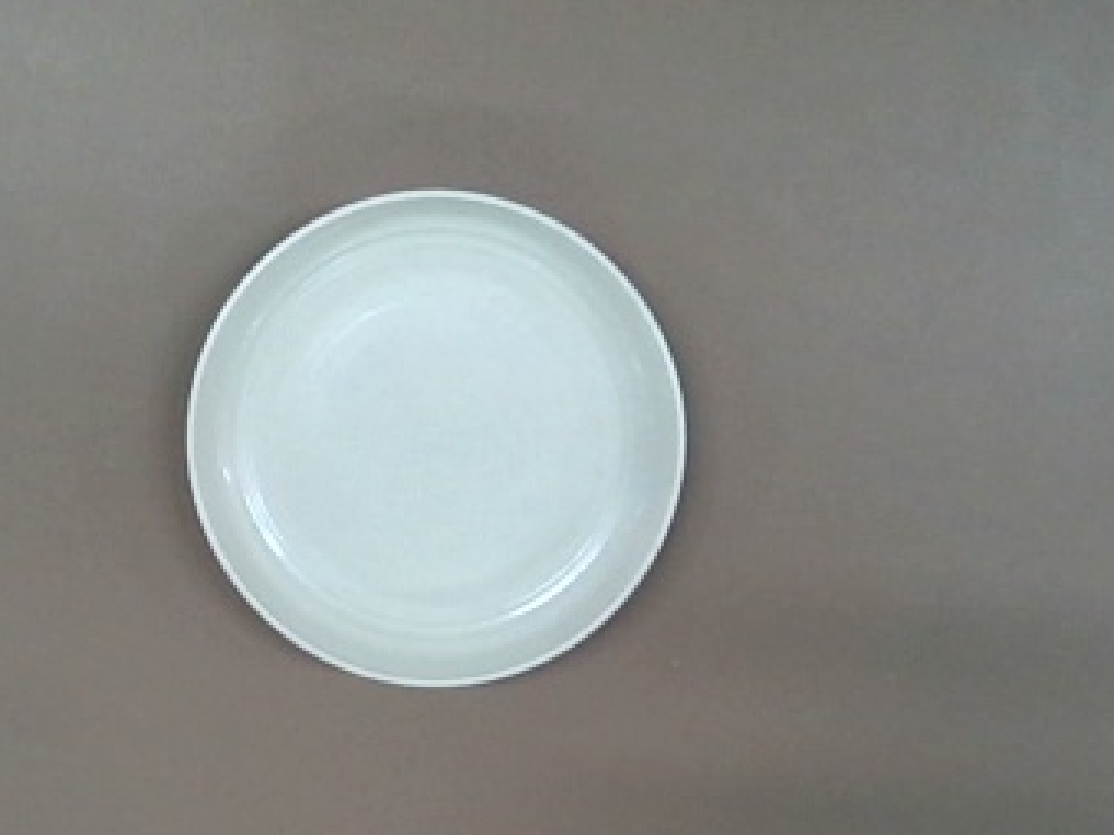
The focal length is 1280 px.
Operator: What depth would a depth sensor at the camera report for the beige plate located at (435, 438)? Tell me briefly.
Robot: The beige plate located at (435, 438) lies at roughly 527 mm from the camera.
Operator: To pick up the beige plate located at (435, 438), how wide is it across? Tell me briefly.
Robot: The beige plate located at (435, 438) is approximately 200 mm in width.
